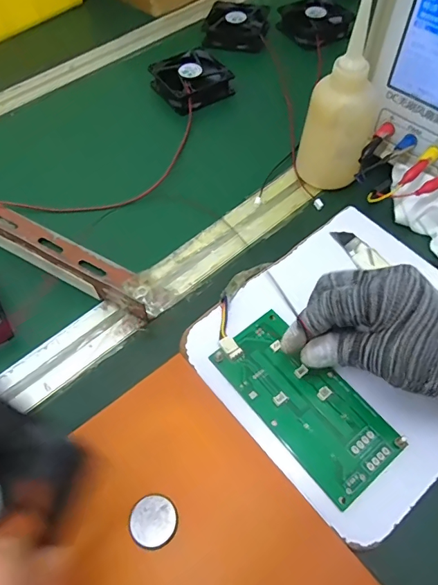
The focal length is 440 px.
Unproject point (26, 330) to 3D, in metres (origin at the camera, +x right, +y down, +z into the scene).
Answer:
(-0.185, 0.037, 0.419)

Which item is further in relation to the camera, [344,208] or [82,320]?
[344,208]

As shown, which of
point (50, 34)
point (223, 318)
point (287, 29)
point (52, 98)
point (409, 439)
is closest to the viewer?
point (409, 439)

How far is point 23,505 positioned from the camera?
0.186m

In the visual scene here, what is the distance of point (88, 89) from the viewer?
1.783ft

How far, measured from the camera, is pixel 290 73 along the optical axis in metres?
0.604

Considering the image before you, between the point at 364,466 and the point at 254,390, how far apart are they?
0.287ft

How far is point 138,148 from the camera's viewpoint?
1.891 feet

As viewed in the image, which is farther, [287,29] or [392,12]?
[287,29]

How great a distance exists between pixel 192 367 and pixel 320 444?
0.343ft

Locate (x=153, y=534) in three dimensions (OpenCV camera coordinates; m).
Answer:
(-0.039, 0.146, 0.263)

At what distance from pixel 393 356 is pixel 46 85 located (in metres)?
0.523

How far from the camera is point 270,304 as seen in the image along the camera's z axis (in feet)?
1.159

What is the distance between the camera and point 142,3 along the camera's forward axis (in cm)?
63.3

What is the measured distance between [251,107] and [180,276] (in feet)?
1.160

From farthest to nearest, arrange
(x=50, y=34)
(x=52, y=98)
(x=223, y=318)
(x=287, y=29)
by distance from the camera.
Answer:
(x=50, y=34) → (x=287, y=29) → (x=52, y=98) → (x=223, y=318)

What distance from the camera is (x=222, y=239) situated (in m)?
0.411

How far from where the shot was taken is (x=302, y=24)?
586 millimetres

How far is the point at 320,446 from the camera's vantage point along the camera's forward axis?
0.295 meters

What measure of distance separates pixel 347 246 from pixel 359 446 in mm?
170

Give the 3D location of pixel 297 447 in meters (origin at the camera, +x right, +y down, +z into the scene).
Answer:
(0.053, 0.105, 0.295)

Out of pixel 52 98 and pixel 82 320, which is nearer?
pixel 82 320

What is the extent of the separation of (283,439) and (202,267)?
16.7 cm
